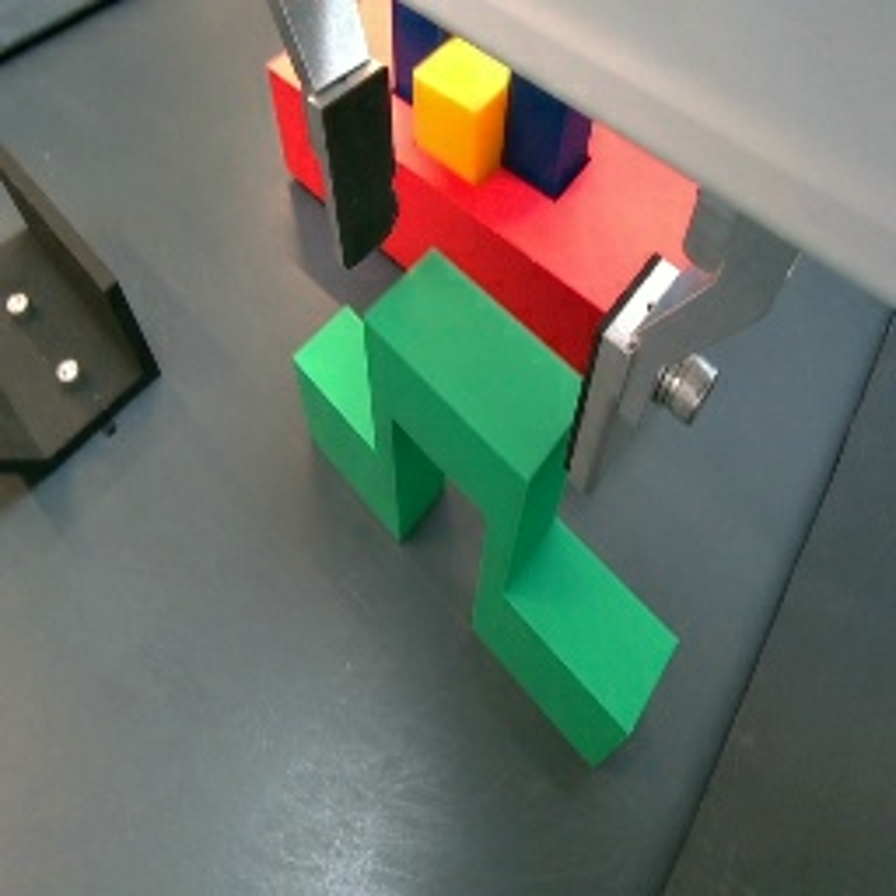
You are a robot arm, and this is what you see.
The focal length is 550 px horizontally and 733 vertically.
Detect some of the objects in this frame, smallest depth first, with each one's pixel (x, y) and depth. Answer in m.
1. green block: [439, 379], 0.148 m
2. red block: [561, 264], 0.232 m
3. yellow block: [460, 96], 0.235 m
4. dark blue block: [544, 141], 0.240 m
5. dark blue block: [414, 36], 0.262 m
6. black metal bracket: [75, 355], 0.271 m

